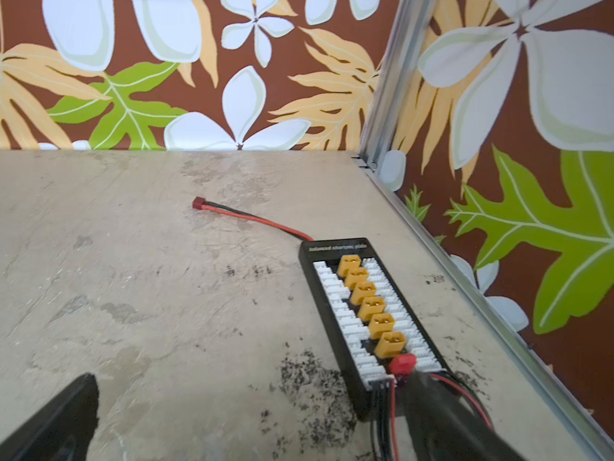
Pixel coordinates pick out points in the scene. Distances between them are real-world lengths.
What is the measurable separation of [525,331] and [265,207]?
0.921 ft

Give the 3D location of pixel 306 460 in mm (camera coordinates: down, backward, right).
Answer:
(120, -185, -2)

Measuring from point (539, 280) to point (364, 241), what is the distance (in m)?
0.16

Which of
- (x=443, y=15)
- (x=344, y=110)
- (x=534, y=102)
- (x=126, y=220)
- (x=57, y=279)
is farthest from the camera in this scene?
(x=344, y=110)

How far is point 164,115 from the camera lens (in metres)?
0.42

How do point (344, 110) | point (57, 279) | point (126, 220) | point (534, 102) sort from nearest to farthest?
point (57, 279) < point (126, 220) < point (534, 102) < point (344, 110)

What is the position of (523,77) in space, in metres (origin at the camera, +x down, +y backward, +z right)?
(-0.137, -0.336, 0.202)

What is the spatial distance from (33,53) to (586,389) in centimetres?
65.0

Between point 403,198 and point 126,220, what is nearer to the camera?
point 126,220

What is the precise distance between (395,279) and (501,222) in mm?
143

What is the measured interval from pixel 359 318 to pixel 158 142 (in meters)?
0.38

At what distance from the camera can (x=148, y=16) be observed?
0.35m

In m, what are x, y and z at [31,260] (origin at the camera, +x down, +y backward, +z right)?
(0.025, -0.233, -0.238)

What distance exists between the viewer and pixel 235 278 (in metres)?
0.27

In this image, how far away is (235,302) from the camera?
0.25m

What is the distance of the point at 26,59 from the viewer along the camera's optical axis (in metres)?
0.32

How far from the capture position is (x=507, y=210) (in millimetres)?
363

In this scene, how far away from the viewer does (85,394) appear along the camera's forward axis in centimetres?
8.1

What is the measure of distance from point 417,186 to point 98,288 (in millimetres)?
426

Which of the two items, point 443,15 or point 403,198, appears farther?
point 403,198

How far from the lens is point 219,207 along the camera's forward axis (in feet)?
1.10

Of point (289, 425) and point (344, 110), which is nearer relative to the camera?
point (289, 425)

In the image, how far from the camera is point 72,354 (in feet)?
0.62
